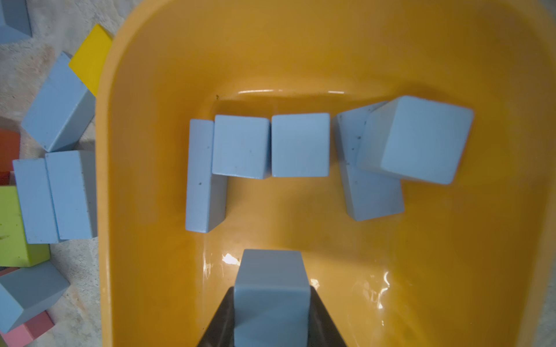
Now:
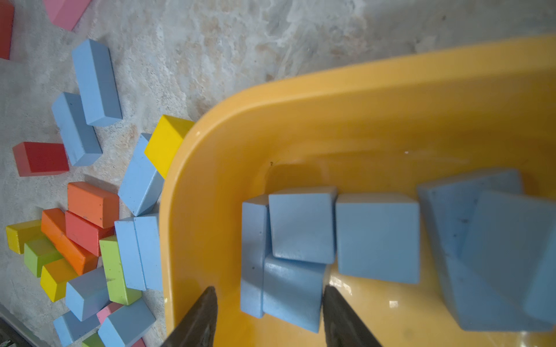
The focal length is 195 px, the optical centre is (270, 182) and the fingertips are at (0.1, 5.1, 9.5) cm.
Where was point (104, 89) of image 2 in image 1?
out of view
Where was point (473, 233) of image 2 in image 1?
[363, 144]
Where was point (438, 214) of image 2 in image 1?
[343, 132]
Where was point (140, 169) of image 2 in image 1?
[58, 92]
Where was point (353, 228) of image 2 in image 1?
[283, 137]
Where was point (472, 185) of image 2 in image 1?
[364, 110]
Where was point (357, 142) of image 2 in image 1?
[291, 80]
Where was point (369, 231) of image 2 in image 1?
[295, 138]
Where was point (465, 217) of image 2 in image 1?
[359, 135]
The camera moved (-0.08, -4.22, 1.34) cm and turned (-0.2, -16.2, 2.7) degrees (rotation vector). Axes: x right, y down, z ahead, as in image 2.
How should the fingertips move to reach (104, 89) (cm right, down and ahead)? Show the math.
Same point in image 1: out of view, so can't triangulate
Estimated depth ≈ 16.9 cm
Right of the camera ≈ -14.4 cm
Down from the camera ≈ -7.6 cm
Offset = (right, down, depth) - fingertips = (-14.4, -7.6, 16.9) - (0.1, 5.1, 9.5) = (-14.5, -12.7, 7.4) cm
Would the fingertips close on that exact spot? no
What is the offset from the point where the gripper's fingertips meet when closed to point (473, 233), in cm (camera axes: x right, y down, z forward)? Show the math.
Same point in image 1: (363, 144)
Lens distortion: small
Without the rotation = (363, 144) rotated by (0.2, 16.2, -2.7) degrees = (441, 129)
Shift in y = 129 - 233 = -104 px
Pixels from centre = 129 - 182 = -53 px
Depth = (focal length · move down - pixels from centre · move ahead) / shift = (195 · (-4.22) - (-53) · 1.34) / (-104) = (-822.9 - (-71.02)) / (-104) = -751.88 / (-104) = 7.2 cm
Right of the camera = (x - centre x) · depth / focal length = (473 - 270) · 7.2 / 195 = 7.5 cm
Down from the camera = (y - centre y) · depth / focal length = (233 - 182) · 7.2 / 195 = 1.9 cm
Offset = (right, down, depth) - fingertips = (7.5, 1.9, 7.2) - (0.1, 5.1, 9.5) = (7.4, -3.2, -2.3) cm
Would the fingertips close on that exact spot? no
